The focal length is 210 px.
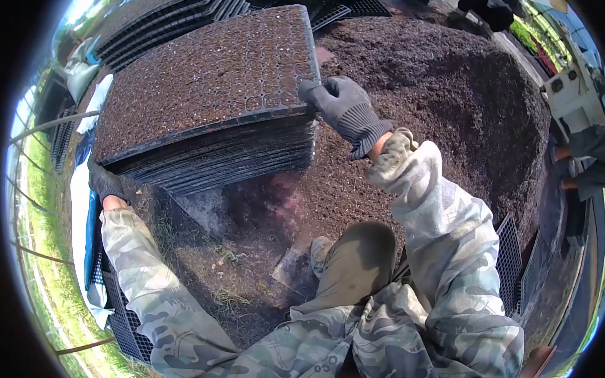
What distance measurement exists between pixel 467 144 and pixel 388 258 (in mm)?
658

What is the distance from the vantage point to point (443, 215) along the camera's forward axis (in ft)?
0.632

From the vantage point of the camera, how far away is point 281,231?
0.706 m

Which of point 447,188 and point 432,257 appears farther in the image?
point 432,257

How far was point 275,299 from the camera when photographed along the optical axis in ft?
2.250

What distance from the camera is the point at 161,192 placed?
2.476ft

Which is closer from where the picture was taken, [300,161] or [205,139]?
[205,139]

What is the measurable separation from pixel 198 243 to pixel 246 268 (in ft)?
0.739

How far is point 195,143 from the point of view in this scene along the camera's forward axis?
1.065 feet

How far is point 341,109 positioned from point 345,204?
0.497 metres

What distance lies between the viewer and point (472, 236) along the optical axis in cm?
16.7

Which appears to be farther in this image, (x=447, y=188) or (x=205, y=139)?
(x=205, y=139)

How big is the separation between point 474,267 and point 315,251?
1.732 feet

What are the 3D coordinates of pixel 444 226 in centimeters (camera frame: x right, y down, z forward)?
(15.6, 4.2, 18.4)

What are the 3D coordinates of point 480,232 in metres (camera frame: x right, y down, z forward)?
(0.199, 0.050, 0.161)

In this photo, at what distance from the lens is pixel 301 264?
0.689 m

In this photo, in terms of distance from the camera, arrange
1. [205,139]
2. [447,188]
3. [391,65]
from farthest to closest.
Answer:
[391,65] → [205,139] → [447,188]

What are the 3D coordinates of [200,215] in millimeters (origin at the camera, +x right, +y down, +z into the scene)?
(-408, 105, 740)

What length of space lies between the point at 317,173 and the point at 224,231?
408 millimetres

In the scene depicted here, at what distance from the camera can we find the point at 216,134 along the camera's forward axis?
31.1cm

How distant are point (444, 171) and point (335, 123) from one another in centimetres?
67.1

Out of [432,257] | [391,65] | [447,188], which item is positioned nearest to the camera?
[447,188]

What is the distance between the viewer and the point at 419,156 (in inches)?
7.73
